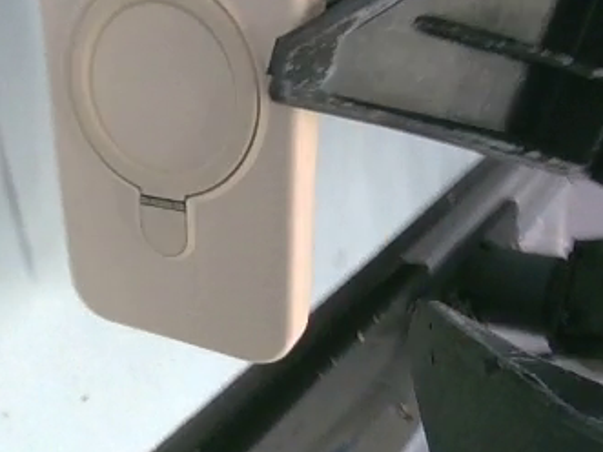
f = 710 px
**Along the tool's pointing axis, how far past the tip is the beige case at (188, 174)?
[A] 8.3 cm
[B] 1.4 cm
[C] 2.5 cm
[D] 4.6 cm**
D

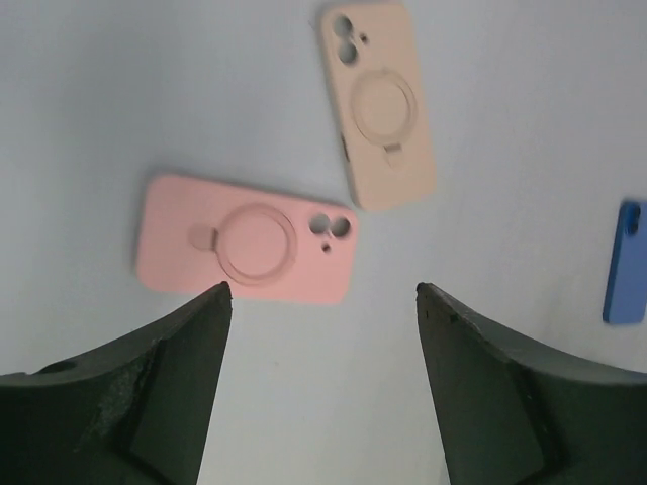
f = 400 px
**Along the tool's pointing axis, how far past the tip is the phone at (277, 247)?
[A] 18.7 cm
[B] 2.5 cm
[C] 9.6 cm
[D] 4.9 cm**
C

